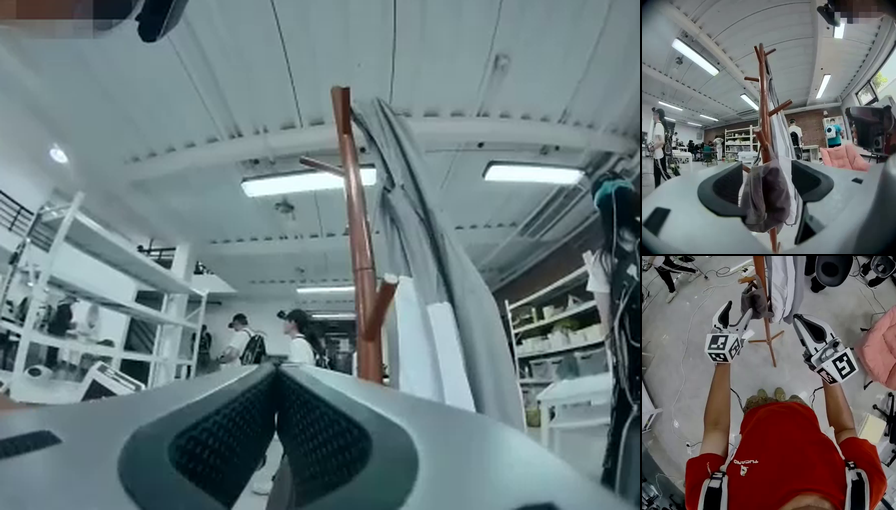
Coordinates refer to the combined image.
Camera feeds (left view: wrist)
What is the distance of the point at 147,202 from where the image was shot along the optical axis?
2534 mm

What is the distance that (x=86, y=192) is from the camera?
228.8 centimetres

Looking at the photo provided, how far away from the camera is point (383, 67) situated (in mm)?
1392

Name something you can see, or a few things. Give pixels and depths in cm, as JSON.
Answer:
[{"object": "stand", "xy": [353, 226], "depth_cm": 35.1}]

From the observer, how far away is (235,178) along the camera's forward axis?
2.31 meters

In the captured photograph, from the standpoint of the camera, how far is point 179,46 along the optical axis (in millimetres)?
1100

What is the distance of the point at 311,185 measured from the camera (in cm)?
199.1

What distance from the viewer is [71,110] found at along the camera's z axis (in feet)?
4.20

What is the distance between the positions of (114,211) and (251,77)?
288.3cm

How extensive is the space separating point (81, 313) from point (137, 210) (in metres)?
3.23

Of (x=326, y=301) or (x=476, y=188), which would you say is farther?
(x=326, y=301)

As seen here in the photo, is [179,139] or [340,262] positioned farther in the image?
[340,262]

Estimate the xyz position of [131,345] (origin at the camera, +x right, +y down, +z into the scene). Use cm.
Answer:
(-360.4, 186.8, 385.5)

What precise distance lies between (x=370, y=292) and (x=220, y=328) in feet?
18.43

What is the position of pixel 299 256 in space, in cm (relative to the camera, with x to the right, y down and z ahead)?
(-30.9, 1.6, 393.7)

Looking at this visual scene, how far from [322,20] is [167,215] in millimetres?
2830

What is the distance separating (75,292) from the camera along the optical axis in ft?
3.86
